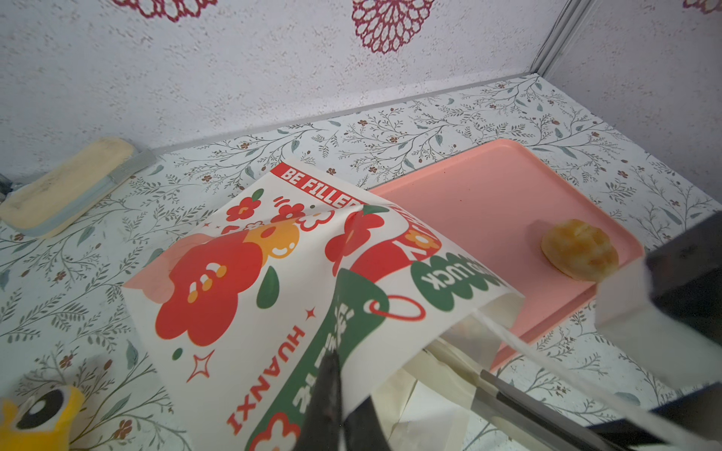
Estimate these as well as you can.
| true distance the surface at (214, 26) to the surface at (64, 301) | 41.6 centimetres |
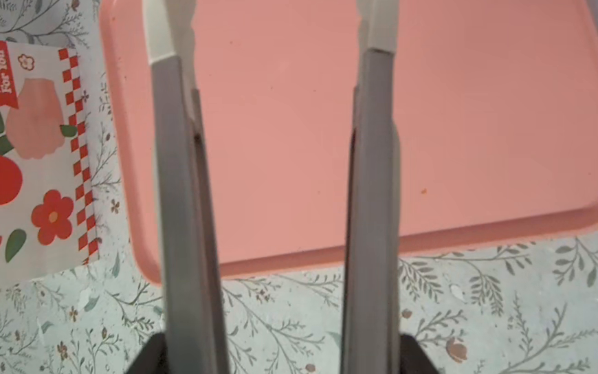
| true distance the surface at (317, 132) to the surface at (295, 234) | 7.2 centimetres |
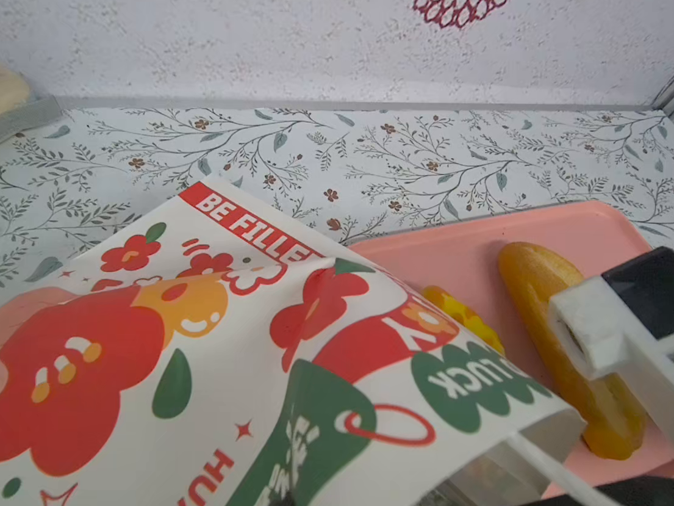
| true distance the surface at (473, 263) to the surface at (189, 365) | 37.0 centimetres |
